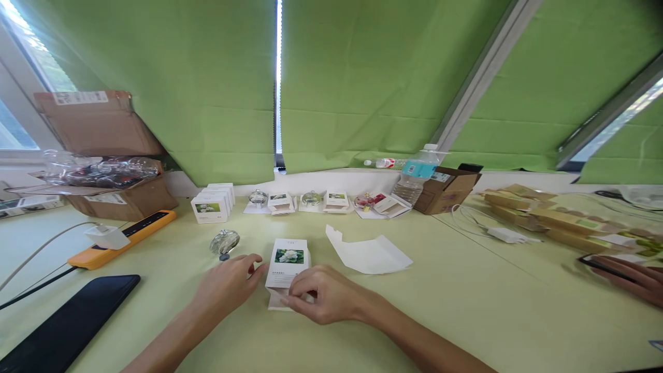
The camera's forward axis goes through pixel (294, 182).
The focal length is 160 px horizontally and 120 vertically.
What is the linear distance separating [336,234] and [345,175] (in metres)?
0.33

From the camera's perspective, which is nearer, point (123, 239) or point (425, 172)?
point (123, 239)

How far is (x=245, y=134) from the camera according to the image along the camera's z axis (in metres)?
0.56

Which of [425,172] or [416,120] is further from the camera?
[416,120]

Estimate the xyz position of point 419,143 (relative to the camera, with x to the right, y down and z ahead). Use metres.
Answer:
(0.558, -0.234, 0.725)

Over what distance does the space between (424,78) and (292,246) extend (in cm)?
84.4

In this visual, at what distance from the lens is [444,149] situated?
27.73 inches

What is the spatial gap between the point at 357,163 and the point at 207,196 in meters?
0.62

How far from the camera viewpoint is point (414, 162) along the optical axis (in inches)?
21.16

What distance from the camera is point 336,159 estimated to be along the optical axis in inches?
26.81

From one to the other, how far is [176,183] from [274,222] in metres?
0.42

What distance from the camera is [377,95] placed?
22.24 inches

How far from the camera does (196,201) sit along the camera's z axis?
448 mm

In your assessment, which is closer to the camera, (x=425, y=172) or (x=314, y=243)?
(x=314, y=243)

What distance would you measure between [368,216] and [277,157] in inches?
18.06

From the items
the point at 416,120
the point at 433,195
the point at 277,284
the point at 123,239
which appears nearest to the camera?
the point at 277,284

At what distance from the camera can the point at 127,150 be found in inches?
18.76

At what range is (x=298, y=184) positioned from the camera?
2.128 ft

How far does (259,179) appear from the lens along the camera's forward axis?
62.0cm

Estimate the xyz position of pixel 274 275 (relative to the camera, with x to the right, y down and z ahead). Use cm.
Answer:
(-3.8, 23.3, 31.0)

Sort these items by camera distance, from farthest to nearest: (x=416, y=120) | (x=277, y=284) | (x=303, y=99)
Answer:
1. (x=416, y=120)
2. (x=303, y=99)
3. (x=277, y=284)

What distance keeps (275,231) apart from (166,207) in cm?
38.8

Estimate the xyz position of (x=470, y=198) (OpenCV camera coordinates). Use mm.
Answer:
(833, 96, 769)
